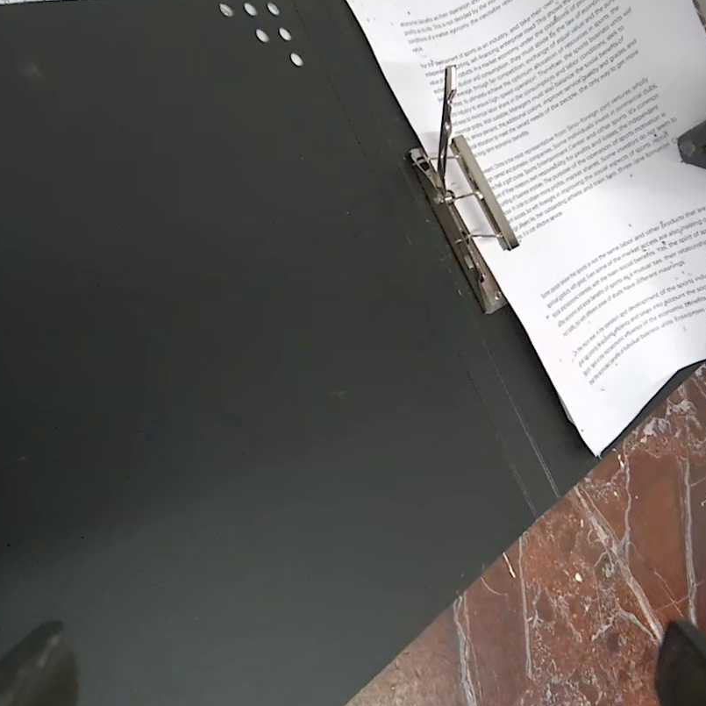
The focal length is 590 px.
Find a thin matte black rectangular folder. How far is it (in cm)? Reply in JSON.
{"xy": [231, 433], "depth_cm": 24.9}
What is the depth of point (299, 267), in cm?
28.8
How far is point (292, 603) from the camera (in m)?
0.24
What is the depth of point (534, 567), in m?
0.31
